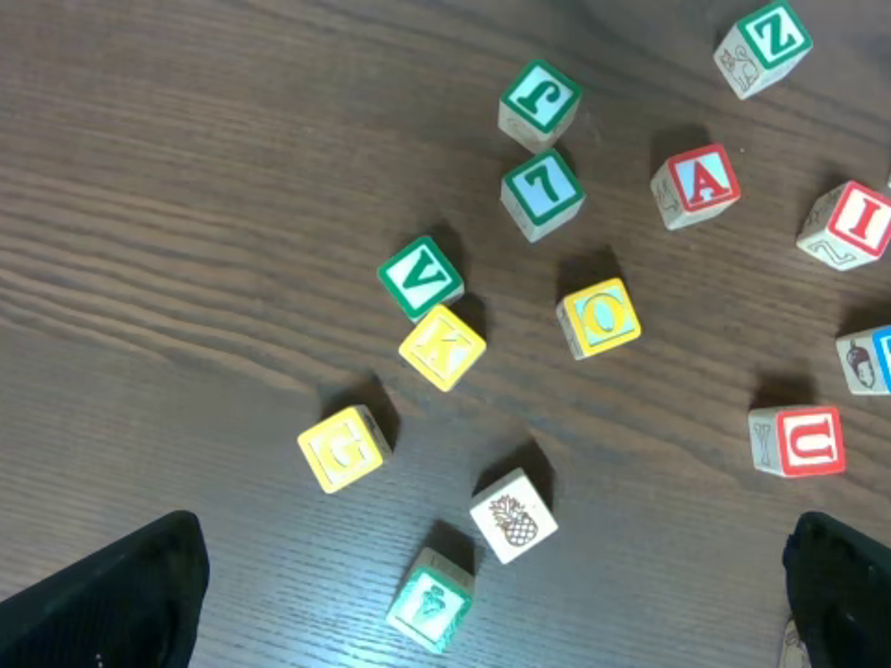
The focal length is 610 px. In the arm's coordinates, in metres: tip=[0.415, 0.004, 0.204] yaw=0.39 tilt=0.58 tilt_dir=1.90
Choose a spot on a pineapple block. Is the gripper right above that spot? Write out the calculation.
Pineapple block: at (509, 511)
Where the gripper would land: (472, 454)
Error right in the picture ≈ 0.016 m
Error up in the picture ≈ -0.023 m
Picture right, in the arm's axes = (cos(yaw), sin(yaw)) = (cos(0.39), sin(0.39)) = (0.925, 0.380)
Picture up, in the arm's axes = (-sin(yaw), cos(yaw)) = (-0.380, 0.925)
Move = error right × picture right + error up × picture up = 0.016 × (0.925, 0.380) + (-0.023) × (-0.380, 0.925) = (0.024, -0.015) m
New position = tip + move = (0.415, 0.004) + (0.024, -0.015) = (0.439, -0.011) m
Distance to move = √(0.024² + (-0.015)²) = 0.028 m
Lined up (within 0.02 m)? 0.028 ≥ 0.02, so no
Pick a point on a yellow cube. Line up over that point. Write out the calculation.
Yellow cube: at (442, 346)
Where the gripper would land: (472, 454)
Error right in the picture ≈ -0.015 m
Error up in the picture ≈ 0.051 m
Picture right, in the arm's axes = (cos(yaw), sin(yaw)) = (cos(0.39), sin(0.39)) = (0.925, 0.380)
Picture up, in the arm's axes = (-sin(yaw), cos(yaw)) = (-0.380, 0.925)
Move = error right × picture right + error up × picture up = -0.015 × (0.925, 0.380) + 0.051 × (-0.380, 0.925) = (-0.033, 0.041) m
New position = tip + move = (0.415, 0.004) + (-0.033, 0.041) = (0.382, 0.045) m
Distance to move = √((-0.033)² + 0.041²) = 0.053 m
Lined up to begin with (within 0.02 m)? 0.053 ≥ 0.02, so no
